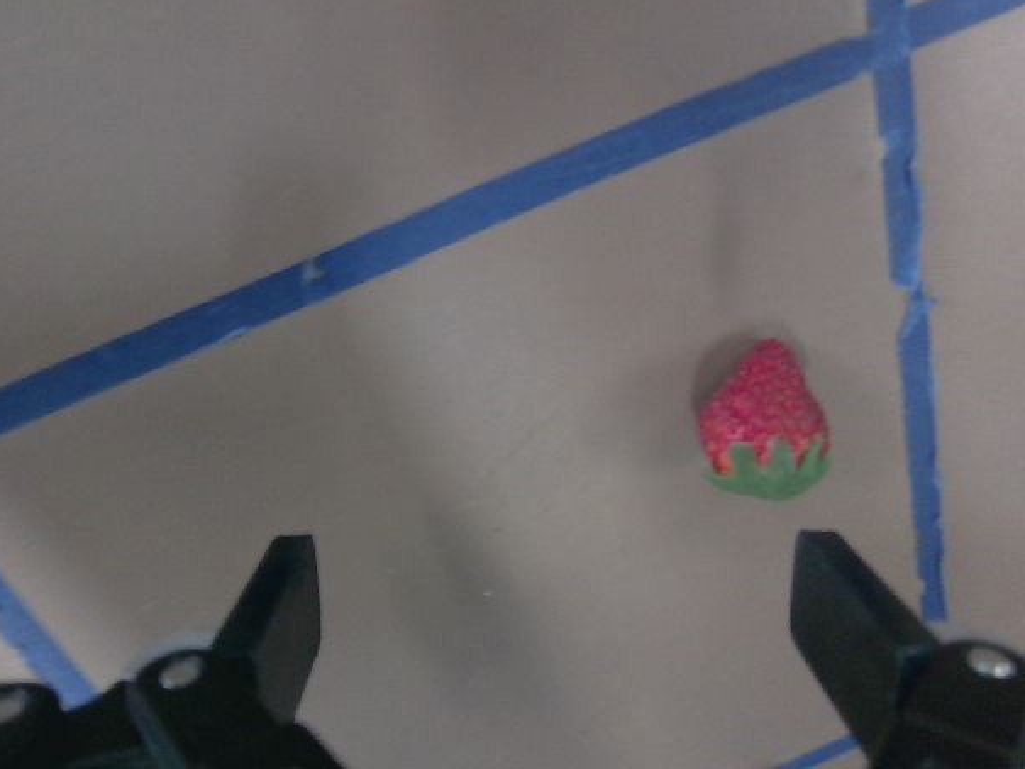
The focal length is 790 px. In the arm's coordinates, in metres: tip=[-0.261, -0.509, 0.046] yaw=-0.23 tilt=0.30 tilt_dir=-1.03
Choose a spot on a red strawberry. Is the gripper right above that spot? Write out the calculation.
Red strawberry: at (763, 425)
Going straight down, the gripper lands at: (508, 444)
Error right in the picture: about 0.057 m
Error up in the picture: about 0.010 m
Picture right, in the arm's axes = (cos(yaw), sin(yaw)) = (cos(-0.23), sin(-0.23)) = (0.974, -0.228)
Picture up, in the arm's axes = (-sin(yaw), cos(yaw)) = (0.228, 0.974)
Move = error right * picture right + error up * picture up = 0.057 * (0.974, -0.228) + 0.010 * (0.228, 0.974) = (0.058, -0.003) m
Target = tip + move = (-0.261, -0.509) + (0.058, -0.003) = (-0.203, -0.512) m
Distance to move = sqrt(0.058^2 + (-0.003)^2) = 0.058 m
Lined up (within 0.02 m)? 0.058 >= 0.02, so no
